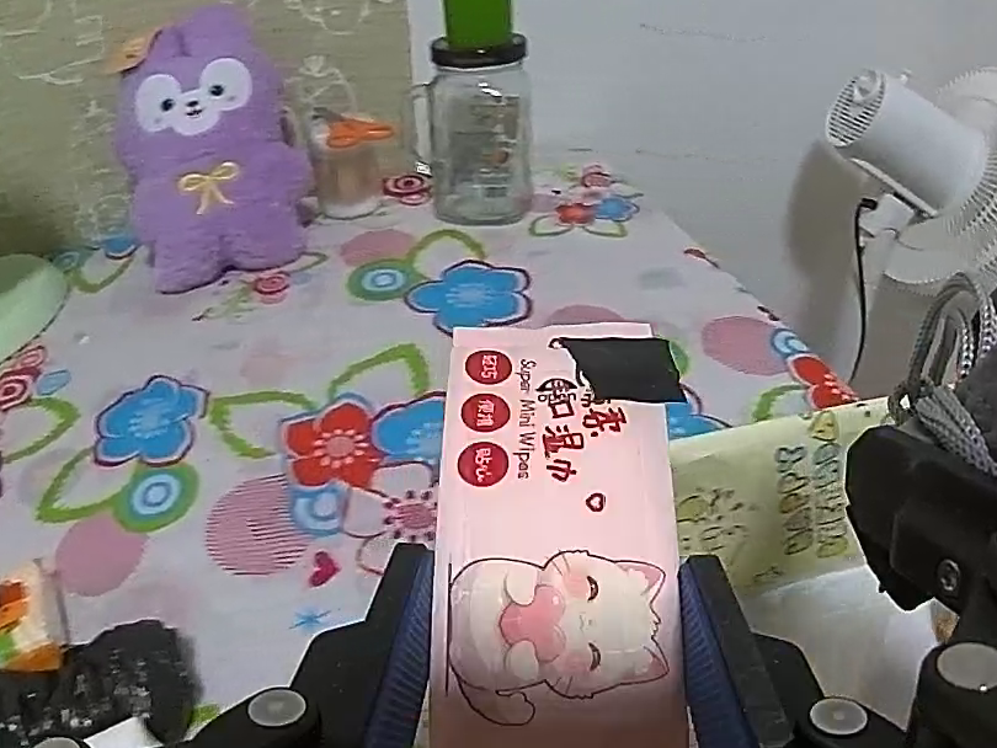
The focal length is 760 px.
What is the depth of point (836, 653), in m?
0.268
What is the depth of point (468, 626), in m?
0.113
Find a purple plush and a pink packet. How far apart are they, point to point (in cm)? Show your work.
Purple plush: pixel (217, 176), depth ≈ 49.3 cm
Pink packet: pixel (558, 671), depth ≈ 11.0 cm
Difference in the image plane ≈ 30.3 cm
Depth difference = 49.3 - 11.0 = 38.3 cm
Straight-line distance = sqrt(difference in the image plane^2 + depth difference^2) = sqrt(30.3^2 + 38.3^2) = 48.8 cm
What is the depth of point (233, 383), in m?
0.426
